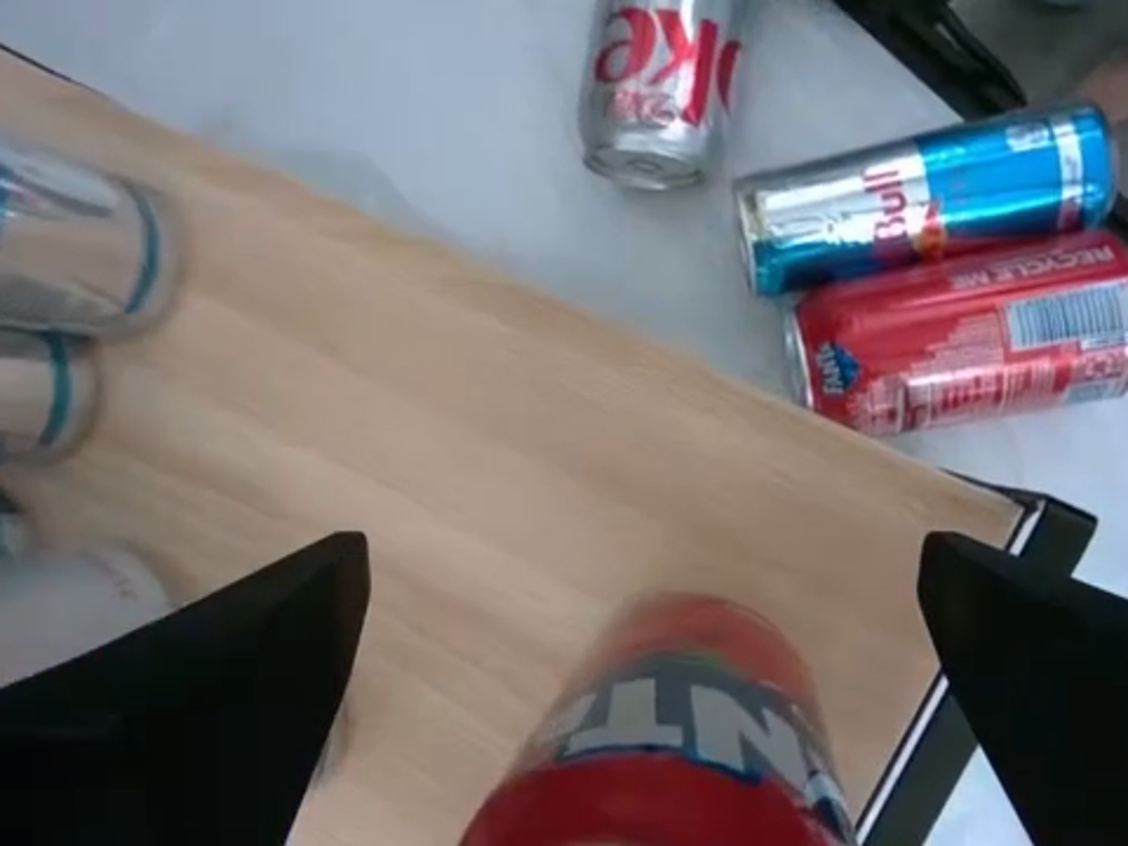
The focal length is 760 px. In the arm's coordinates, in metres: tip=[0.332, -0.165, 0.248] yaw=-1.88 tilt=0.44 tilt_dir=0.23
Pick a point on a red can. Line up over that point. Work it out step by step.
Red can: pixel (677, 729)
Where the gripper would land: (693, 507)
Gap right in the image ≈ 0.005 m (measured parallel to the ground, though from here the point appears left of the landing spot)
Gap up in the image ≈ -0.028 m
Image right, in the arm's axes = (cos(yaw), sin(yaw)) = (cos(-1.88), sin(-1.88)) = (-0.304, -0.953)
Image up, in the arm's axes = (-sin(yaw), cos(yaw)) = (0.953, -0.304)
Move = gap right × image right + gap up × image up = 0.005 × (-0.304, -0.953) + (-0.028) × (0.953, -0.304) = (-0.028, 0.004) m
Goal = tip + move = (0.332, -0.165) + (-0.028, 0.004) = (0.304, -0.161) m
Length of the move = √((-0.028)² + 0.004²) = 0.028 m
Lined up already (within 0.02 m)? 0.028 ≥ 0.02, so no
